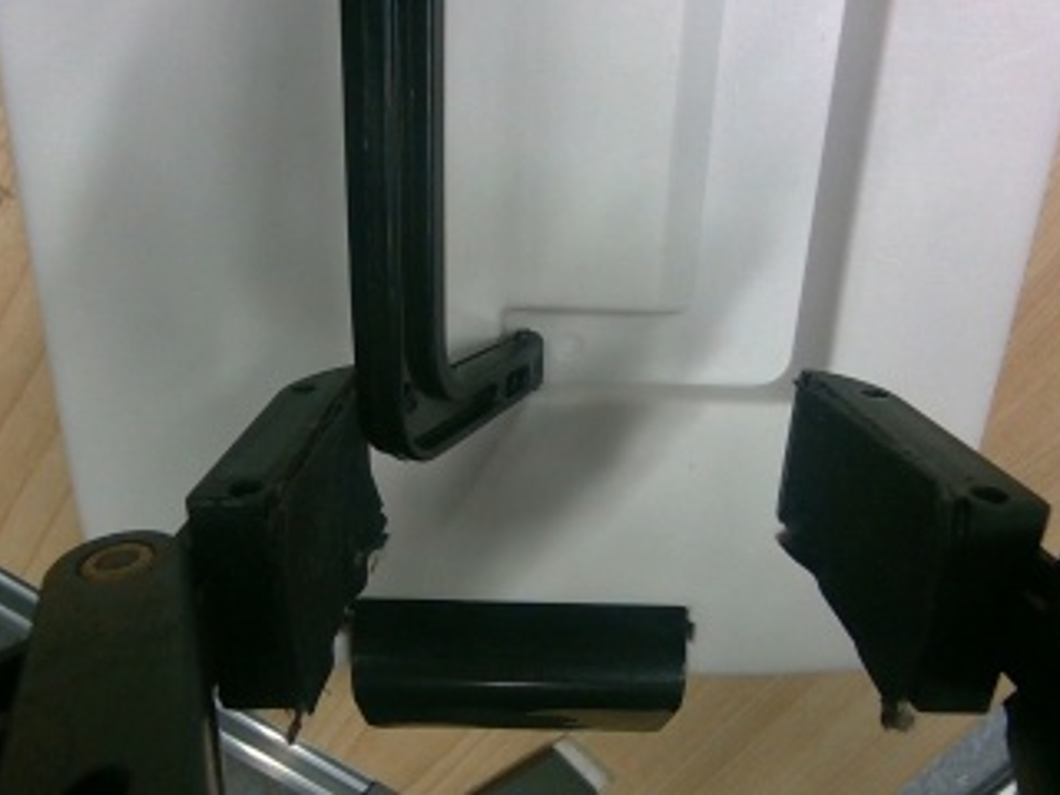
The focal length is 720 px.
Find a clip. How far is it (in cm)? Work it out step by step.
Pixel: (515, 660)
Edge pixels: (352, 663), (683, 667)
Span in pixels = √((683 − 352)² + (667 − 663)²) = 331 px
Real span ≈ 6.7 cm
Depth = focal length × real span ÷ span in pixels = 720 × 6.7 ÷ 331 = 14.6 cm
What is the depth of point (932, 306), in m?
0.129
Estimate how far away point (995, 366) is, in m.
0.132
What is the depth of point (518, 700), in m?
0.147
